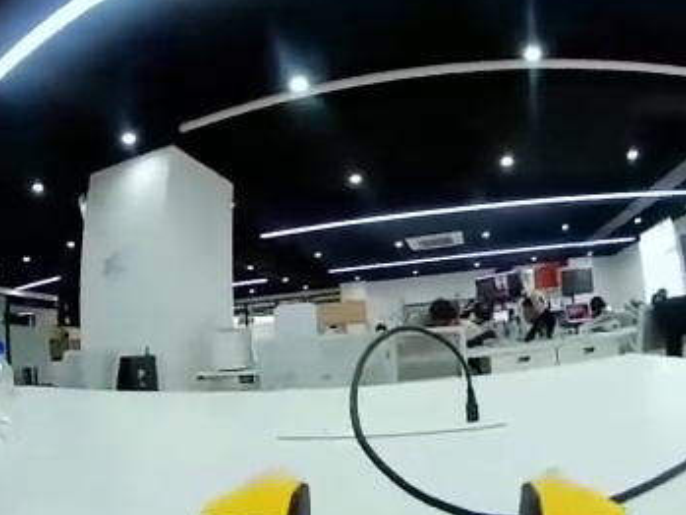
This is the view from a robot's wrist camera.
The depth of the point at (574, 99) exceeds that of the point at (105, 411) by 2.29 m.
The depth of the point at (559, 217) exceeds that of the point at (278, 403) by 3.92 m.
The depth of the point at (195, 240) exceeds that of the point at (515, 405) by 2.70 m.
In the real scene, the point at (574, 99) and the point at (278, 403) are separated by 3.55 m, point to point.
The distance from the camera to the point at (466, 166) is 4.33 m.
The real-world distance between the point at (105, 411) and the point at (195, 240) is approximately 2.60 m.
